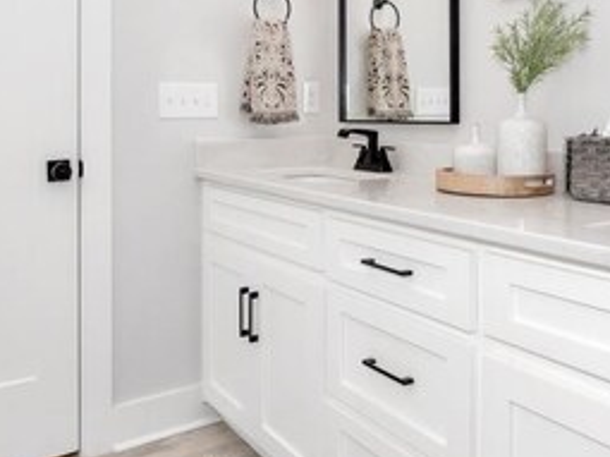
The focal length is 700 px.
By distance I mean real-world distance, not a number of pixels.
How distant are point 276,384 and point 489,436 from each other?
0.76 metres

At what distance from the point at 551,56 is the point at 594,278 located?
0.76 metres

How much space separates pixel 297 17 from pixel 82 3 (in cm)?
75

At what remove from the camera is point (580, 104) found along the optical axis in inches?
64.7

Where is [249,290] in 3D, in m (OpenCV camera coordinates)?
(-0.15, 0.16, 1.99)

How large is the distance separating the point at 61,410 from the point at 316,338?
921 mm

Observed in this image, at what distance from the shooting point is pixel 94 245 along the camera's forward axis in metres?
2.15

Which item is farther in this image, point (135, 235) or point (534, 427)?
point (135, 235)

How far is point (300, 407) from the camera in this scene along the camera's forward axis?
1798mm

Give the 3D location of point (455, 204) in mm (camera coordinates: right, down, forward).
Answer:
(317, -54, 1460)

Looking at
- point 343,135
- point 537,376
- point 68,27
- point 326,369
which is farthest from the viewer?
point 343,135

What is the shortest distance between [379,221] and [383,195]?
20 cm

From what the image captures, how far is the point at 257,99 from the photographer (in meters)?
2.22

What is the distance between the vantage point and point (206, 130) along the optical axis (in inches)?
90.1

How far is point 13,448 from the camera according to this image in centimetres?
213

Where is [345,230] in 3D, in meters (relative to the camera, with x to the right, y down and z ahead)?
(0.09, 0.00, 1.58)

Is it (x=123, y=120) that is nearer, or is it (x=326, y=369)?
(x=326, y=369)

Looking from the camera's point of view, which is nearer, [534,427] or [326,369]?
[534,427]

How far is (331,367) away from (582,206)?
664mm

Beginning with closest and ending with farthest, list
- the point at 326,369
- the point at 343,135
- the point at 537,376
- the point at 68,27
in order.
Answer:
1. the point at 537,376
2. the point at 326,369
3. the point at 68,27
4. the point at 343,135

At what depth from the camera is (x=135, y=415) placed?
2296 millimetres

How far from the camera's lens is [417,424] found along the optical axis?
142 cm

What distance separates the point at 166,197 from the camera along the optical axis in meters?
2.26
